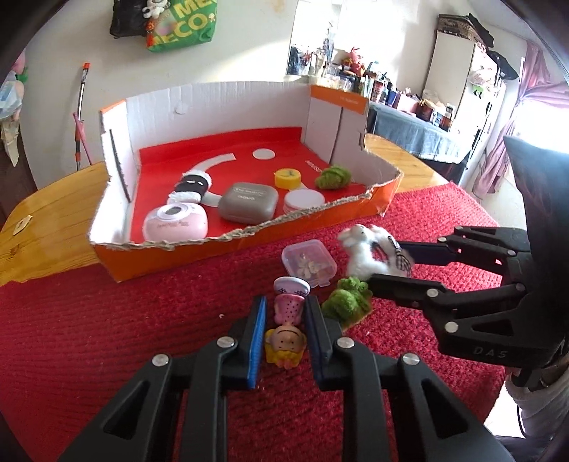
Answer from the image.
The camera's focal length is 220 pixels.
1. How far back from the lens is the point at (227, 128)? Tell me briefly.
0.278 m or so.
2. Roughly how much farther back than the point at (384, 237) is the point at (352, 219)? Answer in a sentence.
It's 0.058 m deeper.
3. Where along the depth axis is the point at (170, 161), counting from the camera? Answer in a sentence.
It's about 0.263 m away.
